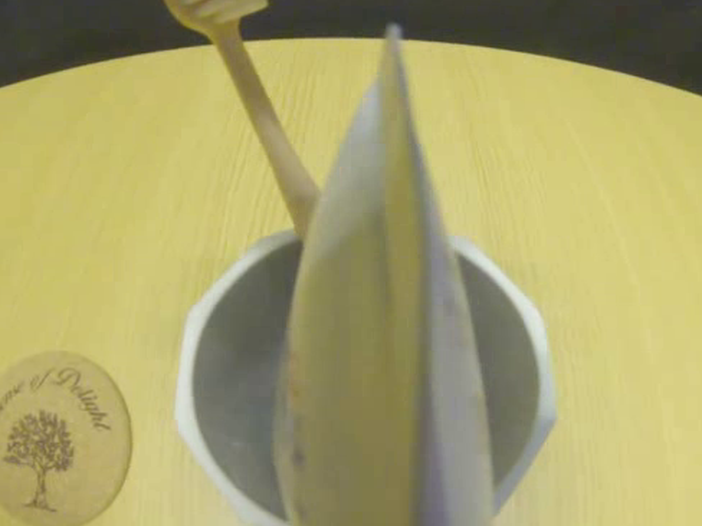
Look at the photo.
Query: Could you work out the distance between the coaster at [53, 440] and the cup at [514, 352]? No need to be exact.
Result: 0.18 m or so.
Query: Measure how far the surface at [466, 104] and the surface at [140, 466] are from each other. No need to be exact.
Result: About 0.30 m apart.
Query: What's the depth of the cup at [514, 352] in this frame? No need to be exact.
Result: Roughly 0.10 m from the viewpoint.
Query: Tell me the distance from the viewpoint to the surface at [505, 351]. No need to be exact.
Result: Somewhere near 0.10 m.
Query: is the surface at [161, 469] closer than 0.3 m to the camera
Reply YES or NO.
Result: YES
